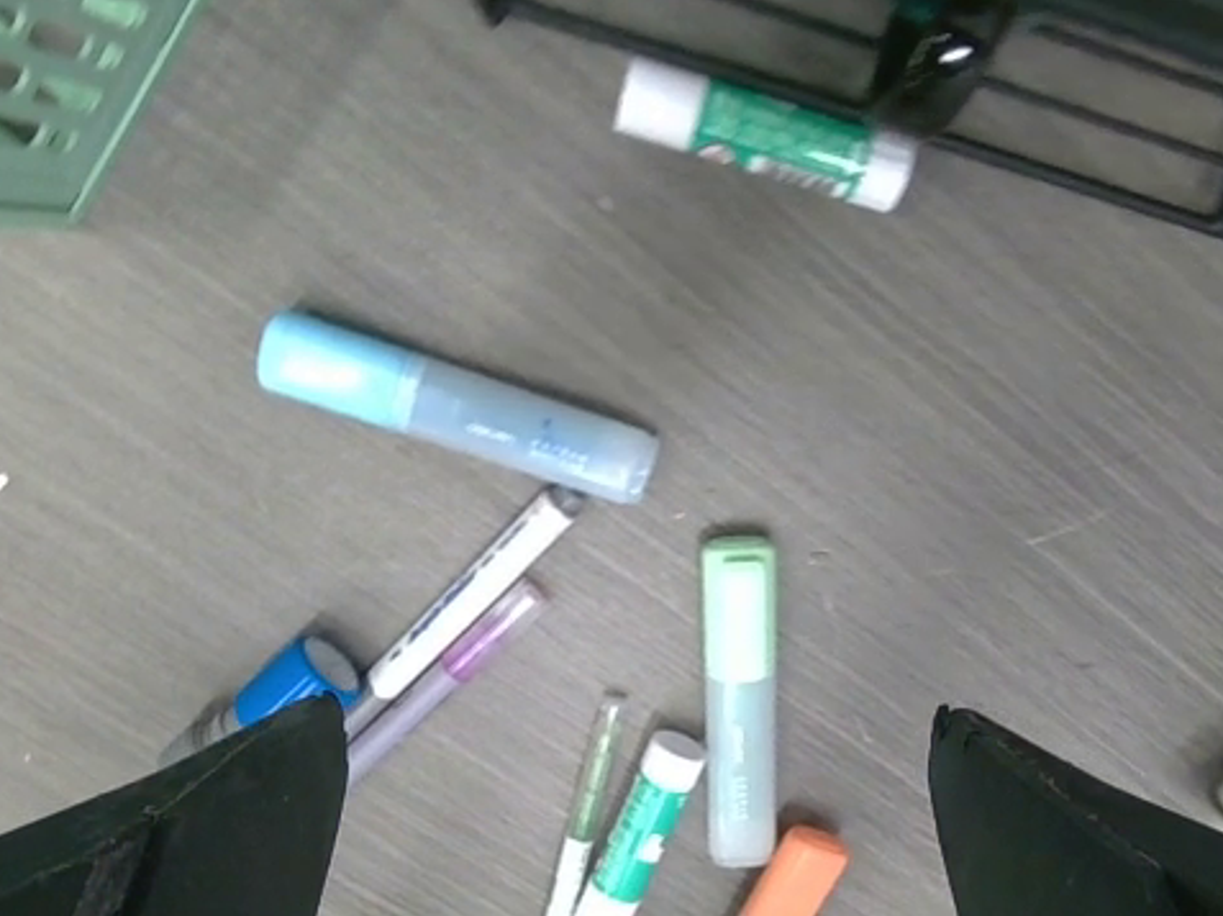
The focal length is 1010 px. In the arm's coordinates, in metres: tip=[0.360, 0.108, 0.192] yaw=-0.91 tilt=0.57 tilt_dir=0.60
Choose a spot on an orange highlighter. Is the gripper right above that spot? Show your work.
Orange highlighter: pixel (793, 889)
Going straight down, the gripper lands at: (620, 505)
Error right in the picture ≈ 0.060 m
Error up in the picture ≈ -0.136 m
Picture right, in the arm's axes = (cos(yaw), sin(yaw)) = (cos(-0.91), sin(-0.91)) = (0.614, -0.790)
Picture up, in the arm's axes = (-sin(yaw), cos(yaw)) = (0.790, 0.614)
Move = error right × picture right + error up × picture up = 0.060 × (0.614, -0.790) + (-0.136) × (0.790, 0.614) = (-0.071, -0.131) m
Goal = tip + move = (0.360, 0.108) + (-0.071, -0.131) = (0.289, -0.023) m
Length of the move = √((-0.071)² + (-0.131)²) = 0.149 m
Lined up (within 0.02 m)? 0.149 ≥ 0.02, so no
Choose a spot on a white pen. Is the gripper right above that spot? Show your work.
White pen: pixel (549, 517)
Going straight down, the gripper lands at: (620, 505)
Error right in the picture ≈ -0.021 m
Error up in the picture ≈ -0.005 m
Picture right, in the arm's axes = (cos(yaw), sin(yaw)) = (cos(-0.91), sin(-0.91)) = (0.614, -0.790)
Picture up, in the arm's axes = (-sin(yaw), cos(yaw)) = (0.790, 0.614)
Move = error right × picture right + error up × picture up = -0.021 × (0.614, -0.790) + (-0.005) × (0.790, 0.614) = (-0.017, 0.014) m
Goal = tip + move = (0.360, 0.108) + (-0.017, 0.014) = (0.343, 0.122) m
Length of the move = √((-0.017)² + 0.014²) = 0.022 m
Lined up (within 0.02 m)? 0.022 ≥ 0.02, so no
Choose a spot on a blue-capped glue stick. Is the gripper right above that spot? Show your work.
Blue-capped glue stick: pixel (316, 363)
Going straight down, the gripper lands at: (620, 505)
Error right in the picture ≈ -0.086 m
Error up in the picture ≈ 0.042 m
Picture right, in the arm's axes = (cos(yaw), sin(yaw)) = (cos(-0.91), sin(-0.91)) = (0.614, -0.790)
Picture up, in the arm's axes = (-sin(yaw), cos(yaw)) = (0.790, 0.614)
Move = error right × picture right + error up × picture up = -0.086 × (0.614, -0.790) + 0.042 × (0.790, 0.614) = (-0.020, 0.094) m
Goal = tip + move = (0.360, 0.108) + (-0.020, 0.094) = (0.340, 0.202) m
Length of the move = √((-0.020)² + 0.094²) = 0.096 m
Lined up (within 0.02 m)? 0.096 ≥ 0.02, so no
